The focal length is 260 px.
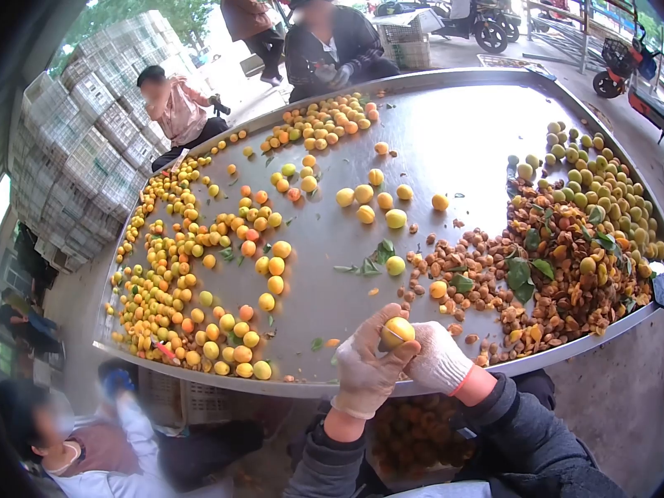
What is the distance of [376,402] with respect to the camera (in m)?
0.24

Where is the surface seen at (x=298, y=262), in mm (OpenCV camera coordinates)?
(-79, 31, 591)

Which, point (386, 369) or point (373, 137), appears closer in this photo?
point (386, 369)

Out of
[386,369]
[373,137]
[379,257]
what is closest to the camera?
[386,369]

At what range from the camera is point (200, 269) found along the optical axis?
0.69m

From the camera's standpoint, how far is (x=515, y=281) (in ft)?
1.29

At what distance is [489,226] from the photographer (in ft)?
1.57

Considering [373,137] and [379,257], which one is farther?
[373,137]

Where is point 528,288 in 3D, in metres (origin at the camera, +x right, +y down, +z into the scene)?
(0.374, 0.076, 0.378)

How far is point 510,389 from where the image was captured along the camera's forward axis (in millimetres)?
228

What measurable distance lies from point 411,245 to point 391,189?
18.0 centimetres

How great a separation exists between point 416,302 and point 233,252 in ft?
1.65

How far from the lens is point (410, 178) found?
0.62 m

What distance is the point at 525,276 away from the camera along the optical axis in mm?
388

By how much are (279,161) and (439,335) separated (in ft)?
2.46

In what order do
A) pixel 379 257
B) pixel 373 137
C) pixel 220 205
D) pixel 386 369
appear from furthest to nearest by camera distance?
pixel 220 205, pixel 373 137, pixel 379 257, pixel 386 369

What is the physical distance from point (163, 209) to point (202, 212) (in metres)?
0.36

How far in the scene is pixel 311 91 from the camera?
0.93 meters

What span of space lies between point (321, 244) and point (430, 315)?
0.963 feet

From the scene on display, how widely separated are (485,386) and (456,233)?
33.7 centimetres

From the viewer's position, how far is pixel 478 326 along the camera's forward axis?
395mm

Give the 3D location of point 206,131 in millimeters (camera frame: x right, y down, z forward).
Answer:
(-824, -755, 1389)

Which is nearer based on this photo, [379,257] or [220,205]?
[379,257]
